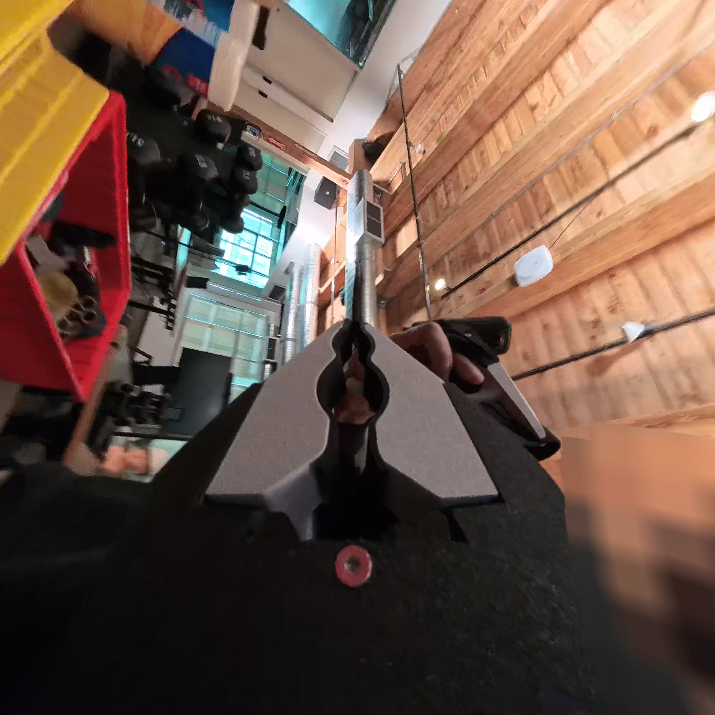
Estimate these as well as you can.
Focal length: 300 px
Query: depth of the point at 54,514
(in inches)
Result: The camera is 7.4 in from the point at 54,514.
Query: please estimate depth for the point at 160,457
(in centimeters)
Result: It's roughly 228.3 cm from the lens.
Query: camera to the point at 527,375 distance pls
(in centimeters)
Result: 241.7 cm or so.
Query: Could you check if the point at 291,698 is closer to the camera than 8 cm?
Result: yes
